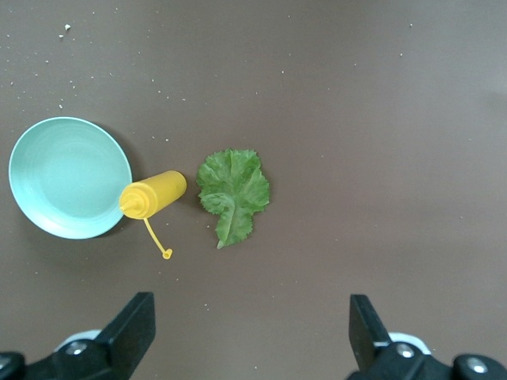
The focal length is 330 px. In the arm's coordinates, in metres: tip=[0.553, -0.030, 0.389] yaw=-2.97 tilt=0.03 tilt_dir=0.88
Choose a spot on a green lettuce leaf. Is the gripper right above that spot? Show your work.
Green lettuce leaf: pixel (232, 181)
Where the gripper would land: (273, 185)
Offset right in the picture ≈ -0.066 m
Offset up in the picture ≈ 0.008 m
Picture right, in the arm's axes = (cos(yaw), sin(yaw)) = (cos(-2.97), sin(-2.97)) = (-0.985, -0.171)
Picture up, in the arm's axes = (-sin(yaw), cos(yaw)) = (0.171, -0.985)
Move = offset right × picture right + offset up × picture up = -0.066 × (-0.985, -0.171) + 0.008 × (0.171, -0.985) = (0.066, 0.003) m
New position = tip + move = (0.553, -0.030) + (0.066, 0.003) = (0.619, -0.027) m
Distance to move = √(0.066² + 0.003²) = 0.066 m
Lined up (within 0.02 m)? 0.066 ≥ 0.02, so no
